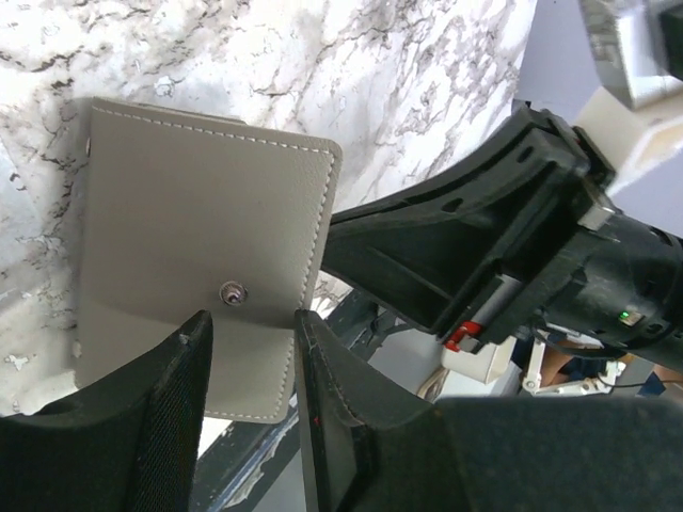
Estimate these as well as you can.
**Question:** Distance from the end of the fingers to the card holder at pixel (x=209, y=200), please.
A: 6 centimetres
B: 4 centimetres
**Answer:** B

